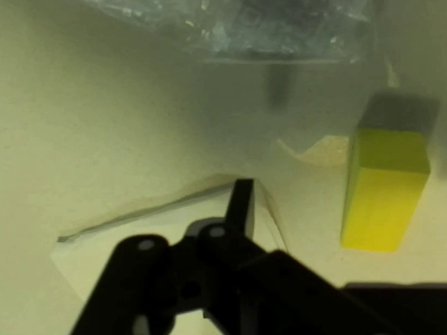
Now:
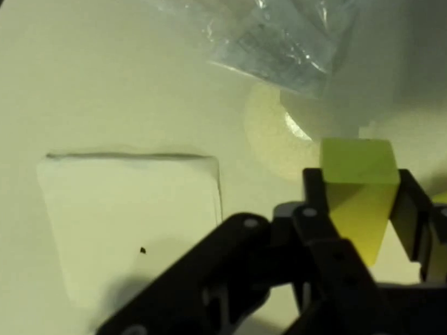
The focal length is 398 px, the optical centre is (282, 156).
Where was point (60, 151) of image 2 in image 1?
[71, 230]
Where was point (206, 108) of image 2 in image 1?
[225, 121]
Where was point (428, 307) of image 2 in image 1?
on the gripper
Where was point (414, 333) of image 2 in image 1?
on the gripper
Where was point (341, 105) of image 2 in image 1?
[399, 58]
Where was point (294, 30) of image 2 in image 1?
out of view
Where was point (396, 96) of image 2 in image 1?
out of view
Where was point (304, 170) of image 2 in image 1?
moved
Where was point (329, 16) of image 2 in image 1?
out of view
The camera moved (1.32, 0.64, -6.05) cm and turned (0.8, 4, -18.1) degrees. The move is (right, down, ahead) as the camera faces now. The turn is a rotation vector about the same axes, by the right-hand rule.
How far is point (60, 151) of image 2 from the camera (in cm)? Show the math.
Same point in image 1: (71, 230)
Lens distortion: small
With the camera's turn undone = (71, 230) rotated by (-0.8, -4, 18.1) degrees = (20, 162)
Parallax in x = 20 - 60 = -40 px
Pixels from centre = 20 - 282 = -262 px
Depth = (focal length * move right - pixels from centre * move ahead) / parallax = (398 * 1.32 - (-262) * (-6.05)) / (-40) = (525.36 - 1585.1) / (-40) = -1059.74 / (-40) = 26.5 cm
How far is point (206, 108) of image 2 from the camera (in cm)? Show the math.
Same point in image 1: (225, 121)
Lens distortion: small
With the camera's turn undone = (225, 121) rotated by (-0.8, -4, 18.1) degrees = (210, 106)
Parallax in x = 210 - 206 = 4 px, too small to triangulate
Depth by eye ≈ 24.1 cm
